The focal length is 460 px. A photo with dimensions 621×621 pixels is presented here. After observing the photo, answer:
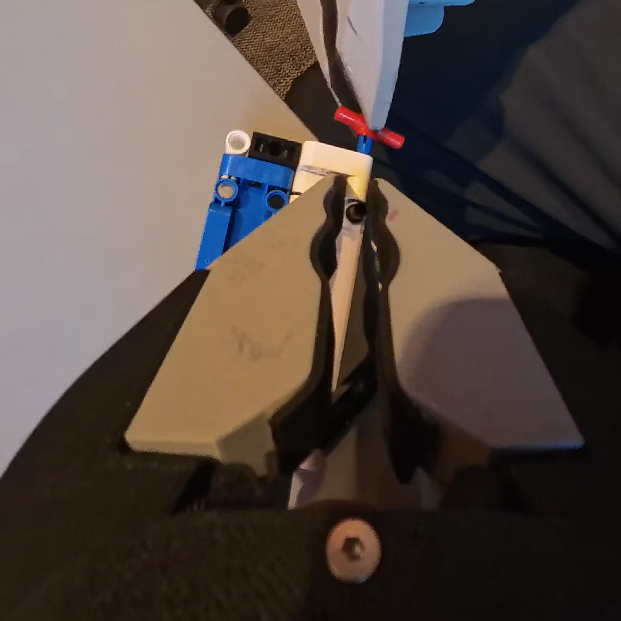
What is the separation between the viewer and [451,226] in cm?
26.1

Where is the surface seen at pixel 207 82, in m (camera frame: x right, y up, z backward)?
(-0.038, 0.088, -0.168)

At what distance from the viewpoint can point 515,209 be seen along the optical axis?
245mm

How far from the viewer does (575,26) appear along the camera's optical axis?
8.52 inches

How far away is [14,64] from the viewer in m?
0.188

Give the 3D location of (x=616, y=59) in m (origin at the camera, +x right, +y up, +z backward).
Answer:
(0.165, 0.135, -0.212)

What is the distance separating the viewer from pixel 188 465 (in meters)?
0.069

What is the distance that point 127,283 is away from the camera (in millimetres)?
174

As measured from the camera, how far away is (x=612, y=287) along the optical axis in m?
0.239

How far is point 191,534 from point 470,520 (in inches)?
1.22

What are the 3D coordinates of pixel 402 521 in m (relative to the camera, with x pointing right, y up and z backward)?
(0.011, -0.023, -0.057)

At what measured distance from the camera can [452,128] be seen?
0.243 m

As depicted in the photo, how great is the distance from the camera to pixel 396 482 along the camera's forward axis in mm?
150
